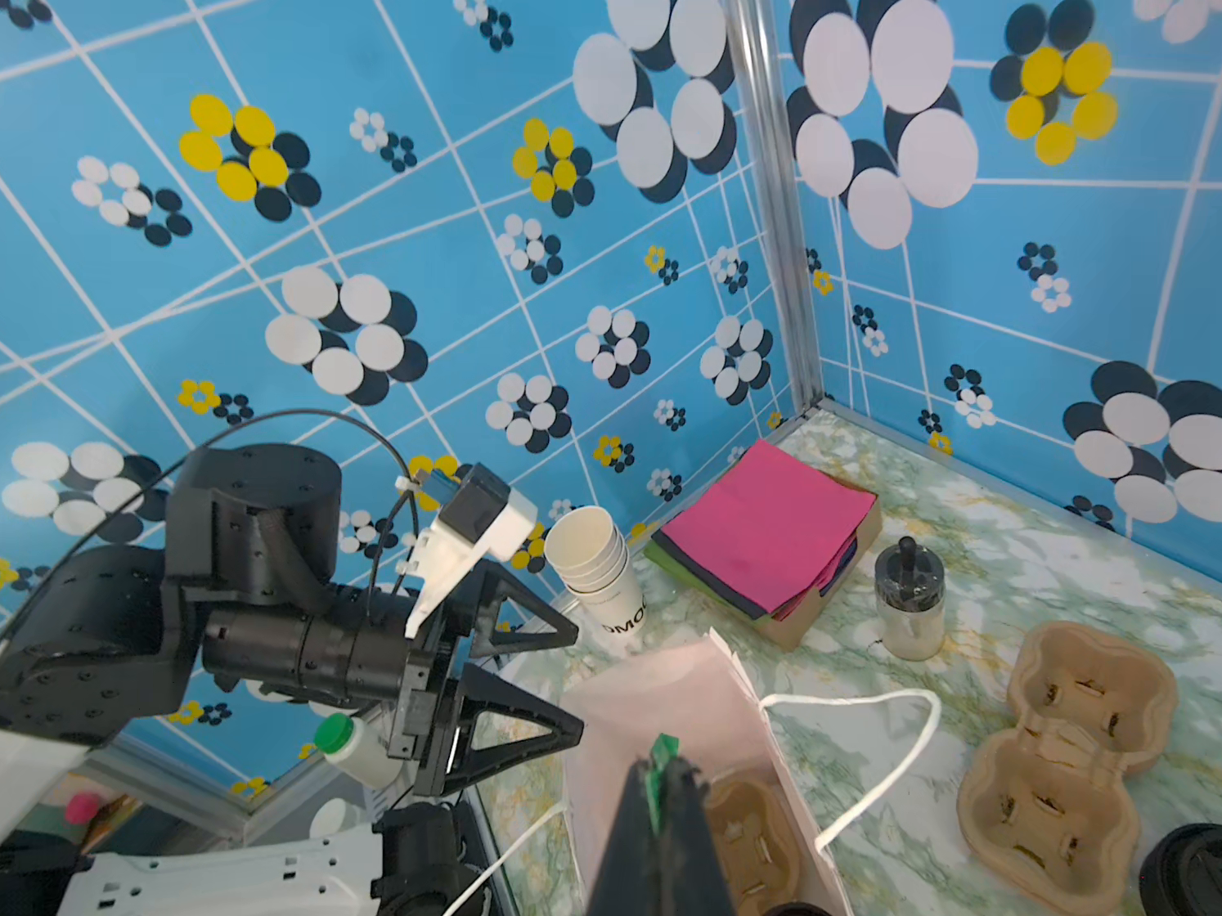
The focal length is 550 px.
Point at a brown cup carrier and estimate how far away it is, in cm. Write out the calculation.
Location: (1046, 812)
Edge pixels: (1028, 892), (1101, 631)
Apparent span = √((1101 - 1028)² + (892 - 631)²) = 271 px
Actual span ≈ 21.5 cm
Distance = focal length × actual span / apparent span = 550 × 21.5 / 271 = 43.6 cm
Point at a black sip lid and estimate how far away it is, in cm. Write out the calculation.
Location: (910, 570)
Edge pixels: (909, 536), (909, 612)
Apparent span = 612 - 536 = 76 px
Actual span ≈ 6.8 cm
Distance = focal length × actual span / apparent span = 550 × 6.8 / 76 = 49.2 cm
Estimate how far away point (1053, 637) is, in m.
0.497
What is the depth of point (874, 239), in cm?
69.8
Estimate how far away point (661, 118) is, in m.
0.656
